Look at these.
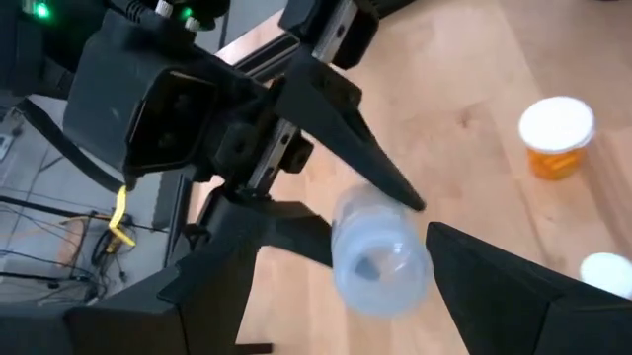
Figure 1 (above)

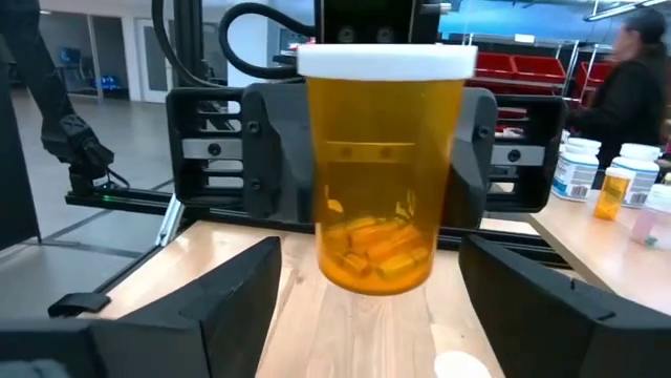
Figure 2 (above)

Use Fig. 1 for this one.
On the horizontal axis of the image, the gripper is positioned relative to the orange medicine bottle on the left.
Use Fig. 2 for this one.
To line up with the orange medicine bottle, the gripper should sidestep right.
